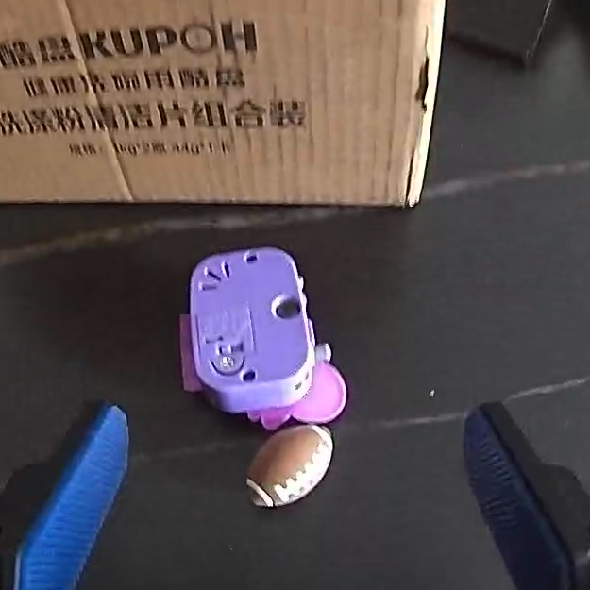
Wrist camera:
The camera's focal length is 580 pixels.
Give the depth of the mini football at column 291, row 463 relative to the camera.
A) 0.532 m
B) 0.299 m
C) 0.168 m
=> C
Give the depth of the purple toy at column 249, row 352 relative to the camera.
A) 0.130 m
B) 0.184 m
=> B
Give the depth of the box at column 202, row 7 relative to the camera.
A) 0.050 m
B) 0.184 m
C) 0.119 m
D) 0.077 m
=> B
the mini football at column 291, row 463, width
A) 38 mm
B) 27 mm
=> B
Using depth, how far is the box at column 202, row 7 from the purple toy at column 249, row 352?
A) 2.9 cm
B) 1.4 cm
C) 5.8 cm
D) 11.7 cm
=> D
